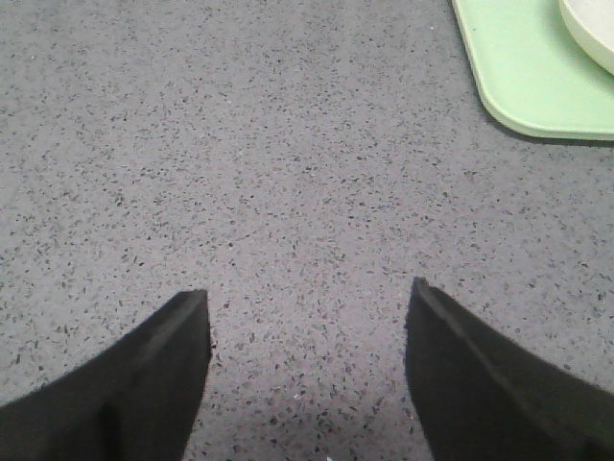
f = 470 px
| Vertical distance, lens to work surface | 21 centimetres. |
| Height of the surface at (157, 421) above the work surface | 12 centimetres. |
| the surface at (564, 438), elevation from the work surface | 14 centimetres. |
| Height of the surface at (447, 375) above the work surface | 11 centimetres. |
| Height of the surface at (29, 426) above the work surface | 14 centimetres. |
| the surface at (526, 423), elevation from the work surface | 14 centimetres. |
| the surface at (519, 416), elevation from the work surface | 13 centimetres. |
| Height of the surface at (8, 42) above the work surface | 0 centimetres. |
